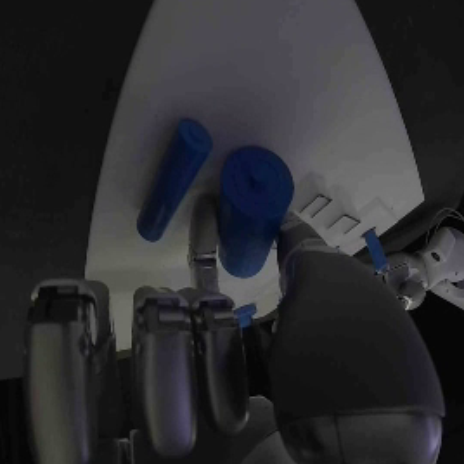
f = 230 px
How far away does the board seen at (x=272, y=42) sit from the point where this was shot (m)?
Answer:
Somewhere near 0.064 m.
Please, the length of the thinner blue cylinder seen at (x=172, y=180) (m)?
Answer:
Roughly 0.050 m.
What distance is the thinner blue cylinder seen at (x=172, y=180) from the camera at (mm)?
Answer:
Roughly 82 mm from the viewpoint.
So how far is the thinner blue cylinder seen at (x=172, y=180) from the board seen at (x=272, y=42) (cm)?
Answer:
Straight line: 5.3 cm.
